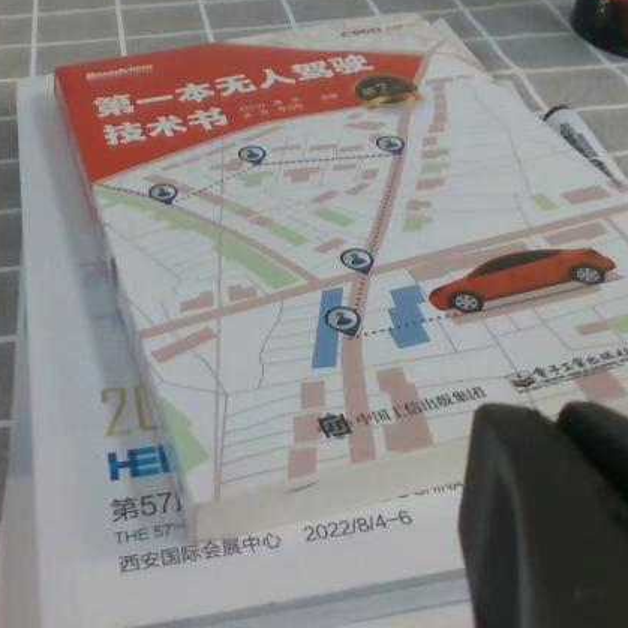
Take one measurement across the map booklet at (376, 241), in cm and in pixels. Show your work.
Actual size ≈ 17.4 cm
Edge pixels: (123, 310), (608, 180)
Apparent size = √((608 - 123)² + (310 - 180)²) = 502 px
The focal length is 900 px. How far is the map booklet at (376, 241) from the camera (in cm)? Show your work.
Depth = focal length × actual size / apparent size = 900 × 17.4 / 502 = 31.2 cm
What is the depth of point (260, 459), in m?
0.232
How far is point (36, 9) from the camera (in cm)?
53.6
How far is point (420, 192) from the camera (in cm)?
31.7
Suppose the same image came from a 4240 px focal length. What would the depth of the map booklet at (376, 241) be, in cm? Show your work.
Depth = focal length × actual size / apparent size = 4240 × 17.4 / 502 = 147.0 cm
